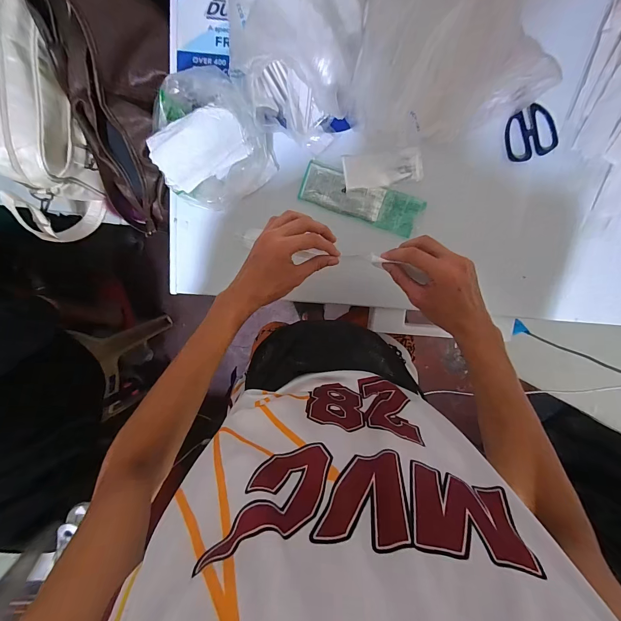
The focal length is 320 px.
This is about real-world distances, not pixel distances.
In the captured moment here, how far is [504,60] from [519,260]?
0.292m

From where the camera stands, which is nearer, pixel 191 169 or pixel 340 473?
pixel 340 473

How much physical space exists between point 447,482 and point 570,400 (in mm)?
897

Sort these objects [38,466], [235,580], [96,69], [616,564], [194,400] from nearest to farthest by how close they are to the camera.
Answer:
[235,580]
[194,400]
[96,69]
[38,466]
[616,564]

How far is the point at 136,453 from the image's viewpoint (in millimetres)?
340

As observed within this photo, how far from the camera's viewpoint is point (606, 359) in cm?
77.7

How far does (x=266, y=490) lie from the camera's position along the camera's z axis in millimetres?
233

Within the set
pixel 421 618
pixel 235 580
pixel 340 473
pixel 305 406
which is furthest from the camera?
pixel 305 406

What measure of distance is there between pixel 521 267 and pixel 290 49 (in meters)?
0.485

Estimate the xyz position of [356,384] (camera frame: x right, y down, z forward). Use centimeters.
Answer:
(5.7, 9.0, 39.3)

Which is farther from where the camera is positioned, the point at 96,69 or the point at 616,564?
the point at 616,564

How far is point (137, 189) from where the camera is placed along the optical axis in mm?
566

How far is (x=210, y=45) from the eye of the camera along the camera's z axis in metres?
0.470

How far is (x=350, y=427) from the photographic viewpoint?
30.3 centimetres

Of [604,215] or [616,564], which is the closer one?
[604,215]

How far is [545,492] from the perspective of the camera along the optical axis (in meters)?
0.343

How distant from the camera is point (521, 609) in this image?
6.47 inches

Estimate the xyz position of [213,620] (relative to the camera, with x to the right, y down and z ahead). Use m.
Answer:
(-0.050, 0.159, 0.164)

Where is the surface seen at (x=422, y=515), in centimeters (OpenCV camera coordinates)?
(7.2, 13.3, 20.7)

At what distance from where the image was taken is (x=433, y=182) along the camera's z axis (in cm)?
51.0

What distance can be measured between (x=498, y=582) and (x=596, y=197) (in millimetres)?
603

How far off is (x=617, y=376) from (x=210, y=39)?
1061mm

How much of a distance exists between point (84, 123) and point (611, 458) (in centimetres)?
183.6
